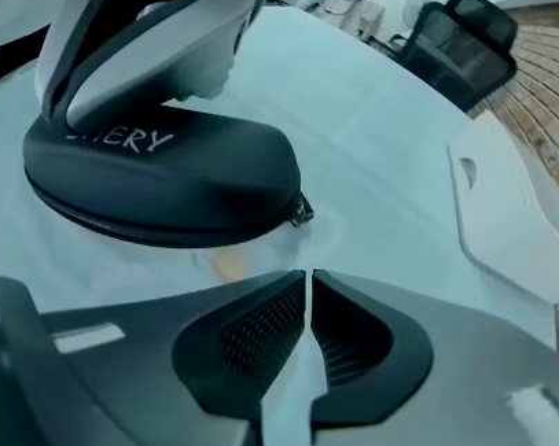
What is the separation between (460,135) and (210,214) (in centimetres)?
34.1

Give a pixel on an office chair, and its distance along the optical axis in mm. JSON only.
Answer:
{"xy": [467, 39], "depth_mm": 412}

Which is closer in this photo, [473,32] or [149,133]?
[149,133]

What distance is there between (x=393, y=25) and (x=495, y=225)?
12.492 ft

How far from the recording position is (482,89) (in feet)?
1.617

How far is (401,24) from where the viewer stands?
1.861 meters

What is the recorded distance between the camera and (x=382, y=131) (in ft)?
0.708

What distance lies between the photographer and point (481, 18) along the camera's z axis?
1.057 feet

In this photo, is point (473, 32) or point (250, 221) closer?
point (250, 221)

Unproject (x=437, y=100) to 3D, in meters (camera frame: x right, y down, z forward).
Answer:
(0.361, -0.265, 0.334)

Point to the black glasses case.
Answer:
[158,172]

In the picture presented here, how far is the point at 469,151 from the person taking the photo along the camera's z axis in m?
0.193

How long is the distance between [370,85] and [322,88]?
0.112 metres

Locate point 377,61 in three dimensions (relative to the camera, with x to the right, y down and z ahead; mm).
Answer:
(216, -359, 340)

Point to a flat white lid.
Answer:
(510, 220)

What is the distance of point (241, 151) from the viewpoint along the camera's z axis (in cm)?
10.0

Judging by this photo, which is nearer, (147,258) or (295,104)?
(147,258)

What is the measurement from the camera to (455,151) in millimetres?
221

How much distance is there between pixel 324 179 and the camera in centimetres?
16.4

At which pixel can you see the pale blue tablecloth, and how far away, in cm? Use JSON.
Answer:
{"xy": [377, 148], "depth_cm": 19.7}

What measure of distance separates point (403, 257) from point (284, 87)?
21.5cm
